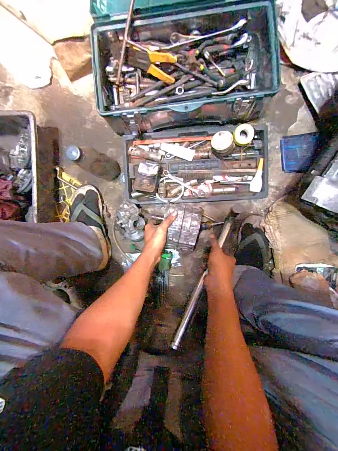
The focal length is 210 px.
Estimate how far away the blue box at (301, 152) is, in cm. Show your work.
Endpoints: (300, 134), (300, 173)
Physical size ≈ 11.4 cm
Size in the image = 173 − 134 = 39 px
Depth = focal length × physical size ÷ size in the image = 210 × 11.4 ÷ 39 = 61.4 cm
